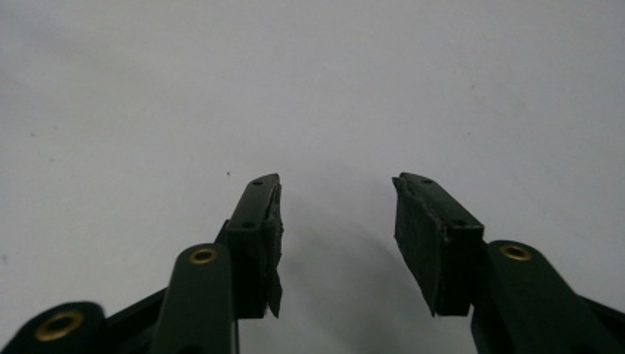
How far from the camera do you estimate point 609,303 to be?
0.352 ft

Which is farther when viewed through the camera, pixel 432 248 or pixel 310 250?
pixel 310 250

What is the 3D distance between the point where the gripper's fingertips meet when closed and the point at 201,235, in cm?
5.4

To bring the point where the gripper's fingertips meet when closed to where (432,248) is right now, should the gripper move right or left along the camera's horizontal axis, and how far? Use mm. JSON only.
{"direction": "right", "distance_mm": 19}

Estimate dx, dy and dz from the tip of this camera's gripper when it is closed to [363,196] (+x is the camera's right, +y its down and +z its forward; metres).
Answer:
(0.012, 0.002, 0.019)

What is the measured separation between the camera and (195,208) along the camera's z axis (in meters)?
0.128

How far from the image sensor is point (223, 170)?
0.138 m

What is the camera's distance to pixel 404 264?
0.115 m

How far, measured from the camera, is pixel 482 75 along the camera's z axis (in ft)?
0.577

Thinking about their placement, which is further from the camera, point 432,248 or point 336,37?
point 336,37

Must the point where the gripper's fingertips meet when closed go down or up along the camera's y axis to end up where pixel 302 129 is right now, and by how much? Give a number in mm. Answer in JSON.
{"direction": "up", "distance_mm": 29}

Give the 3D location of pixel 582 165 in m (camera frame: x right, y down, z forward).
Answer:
(0.120, -0.005, 0.141)

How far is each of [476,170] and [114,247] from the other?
0.150 metres

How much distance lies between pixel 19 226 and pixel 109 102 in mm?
70

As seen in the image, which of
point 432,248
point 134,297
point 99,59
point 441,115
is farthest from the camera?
point 99,59

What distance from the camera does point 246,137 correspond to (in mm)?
149

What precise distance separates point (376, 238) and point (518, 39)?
168 millimetres

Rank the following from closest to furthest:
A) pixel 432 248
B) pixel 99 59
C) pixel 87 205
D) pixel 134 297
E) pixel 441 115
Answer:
pixel 432 248, pixel 134 297, pixel 87 205, pixel 441 115, pixel 99 59

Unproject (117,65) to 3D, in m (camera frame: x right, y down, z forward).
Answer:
(-0.109, -0.062, 0.179)

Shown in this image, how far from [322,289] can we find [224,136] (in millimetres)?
83

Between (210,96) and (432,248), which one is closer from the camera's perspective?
(432,248)

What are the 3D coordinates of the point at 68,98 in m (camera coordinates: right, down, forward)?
(-0.126, -0.041, 0.164)

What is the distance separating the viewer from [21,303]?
0.107m

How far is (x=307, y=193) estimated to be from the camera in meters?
0.132

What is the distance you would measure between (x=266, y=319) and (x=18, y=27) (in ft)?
0.784

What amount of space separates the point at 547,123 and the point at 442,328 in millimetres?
118

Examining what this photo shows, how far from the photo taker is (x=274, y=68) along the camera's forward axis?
178mm
